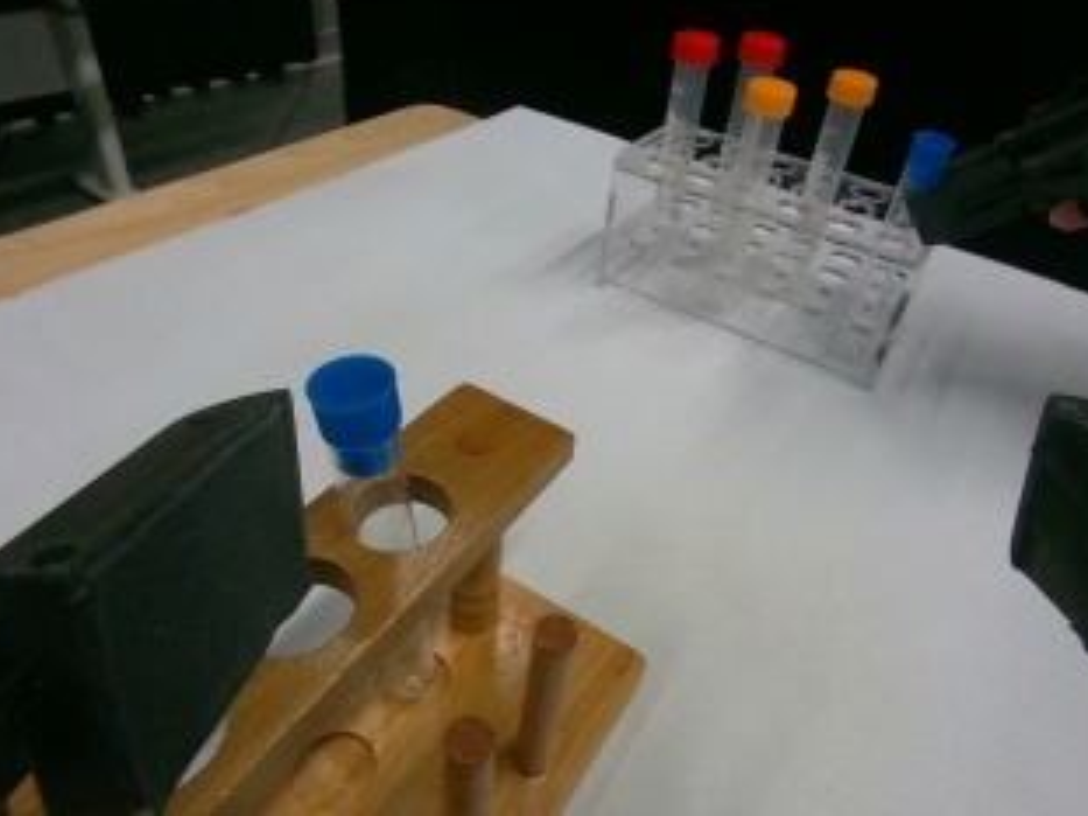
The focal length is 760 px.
**Any idea how wide the blue cap located at <355, 383> is?
[a] 2.2 inches
[b] 1.1 inches
[c] 0.6 inches
[d] 4.2 inches**
c

**Please estimate the real-world length of the blue cap located at <355, 383>, taking its longest visible dimension. Measure in inches.**
0.8 inches.

**Which is nearest the camera out of the blue cap located at <355, 383> and the orange cap located at <851, 85>?
[a] the orange cap
[b] the blue cap**
b

